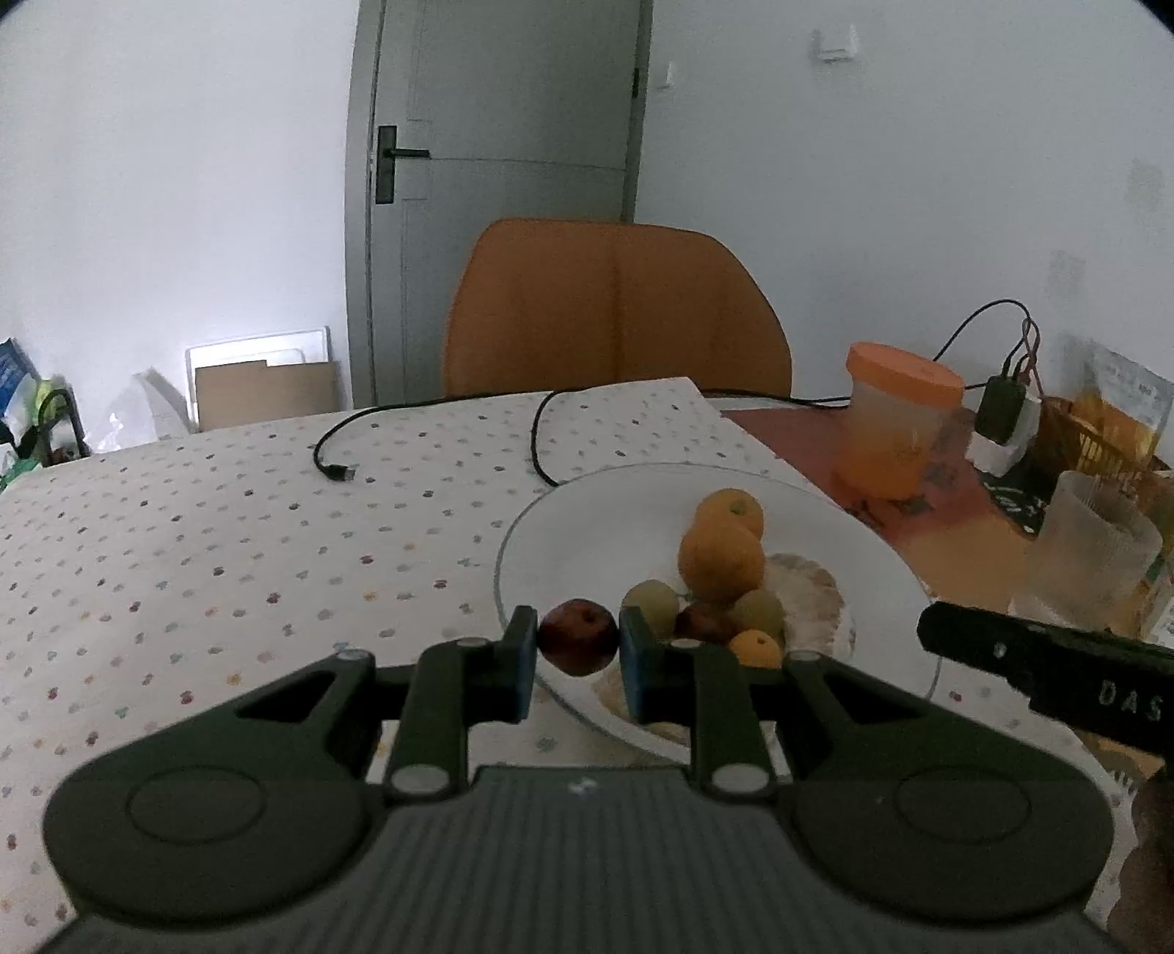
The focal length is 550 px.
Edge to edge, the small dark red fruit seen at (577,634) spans 2.1 centimeters.
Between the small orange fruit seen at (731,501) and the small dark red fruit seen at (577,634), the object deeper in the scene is the small orange fruit.
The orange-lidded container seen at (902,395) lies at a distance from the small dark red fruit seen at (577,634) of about 32.2 centimeters.
